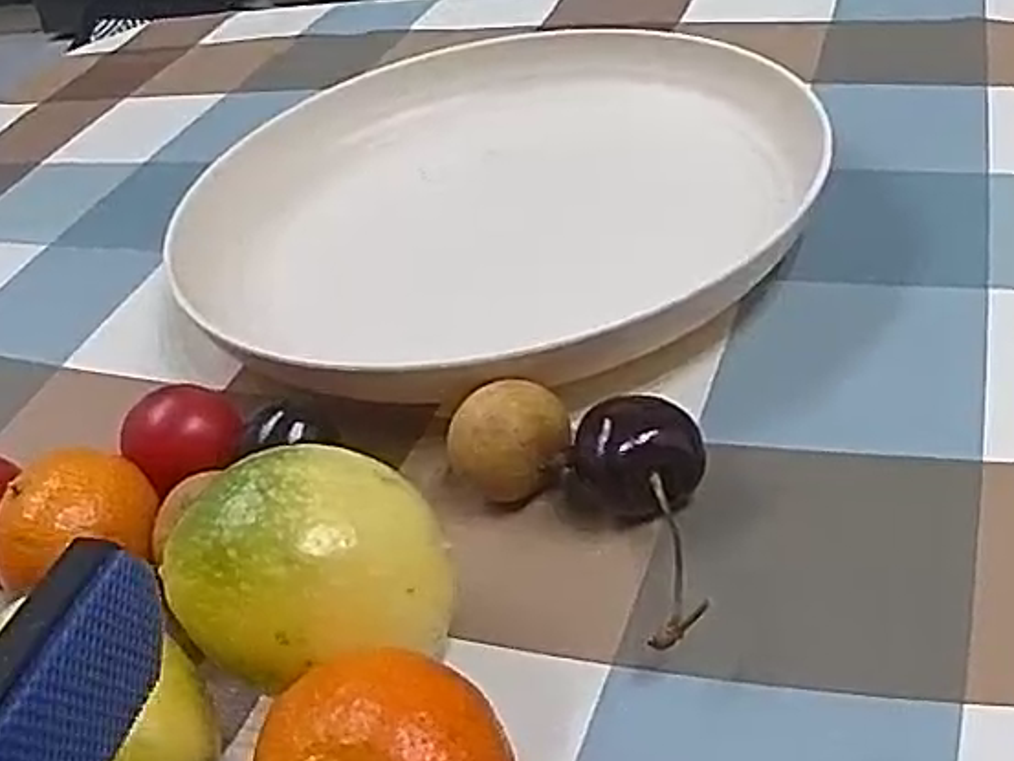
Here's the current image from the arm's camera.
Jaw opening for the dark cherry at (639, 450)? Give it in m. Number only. 0.028
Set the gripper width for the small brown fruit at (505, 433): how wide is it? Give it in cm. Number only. 2.5
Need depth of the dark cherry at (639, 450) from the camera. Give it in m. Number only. 0.222
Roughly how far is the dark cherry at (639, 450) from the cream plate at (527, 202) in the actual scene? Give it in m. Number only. 0.143
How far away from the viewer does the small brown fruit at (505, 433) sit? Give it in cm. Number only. 23.0
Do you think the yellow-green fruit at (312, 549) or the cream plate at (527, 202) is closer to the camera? yellow-green fruit
